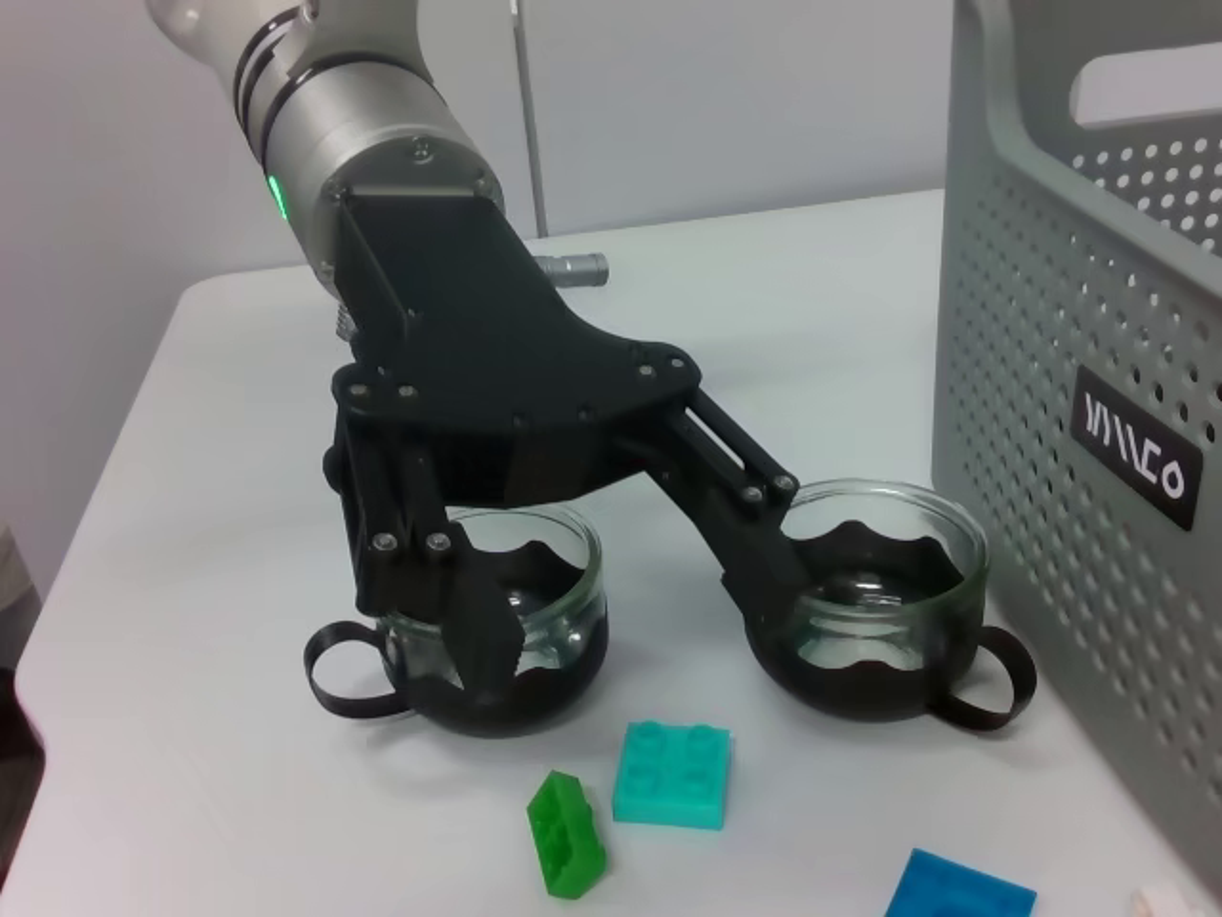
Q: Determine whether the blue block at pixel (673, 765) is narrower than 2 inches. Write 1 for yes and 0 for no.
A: 1
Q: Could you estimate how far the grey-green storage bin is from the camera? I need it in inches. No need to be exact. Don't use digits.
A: twelve inches
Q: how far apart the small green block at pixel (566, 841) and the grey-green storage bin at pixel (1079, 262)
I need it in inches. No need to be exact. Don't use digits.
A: eight inches
